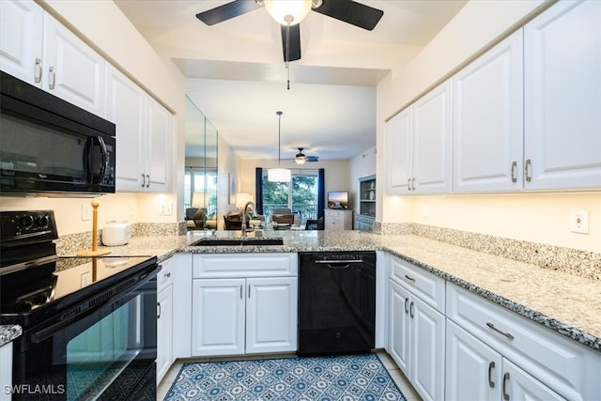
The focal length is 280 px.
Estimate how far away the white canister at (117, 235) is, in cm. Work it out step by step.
Endpoints: (101, 233), (130, 233)
Real size ~ 20.7 cm
Size in the image = 130 - 101 = 29 px
Depth = focal length * real size / size in the image = 280 * 20.7 / 29 = 199.9 cm
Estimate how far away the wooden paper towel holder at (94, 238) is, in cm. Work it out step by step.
Endpoints: (91, 201), (102, 255)
Real size ~ 33.8 cm
Size in the image = sqrt((102 - 91)**2 + (255 - 201)**2) = 55 px
Depth = focal length * real size / size in the image = 280 * 33.8 / 55 = 172.1 cm
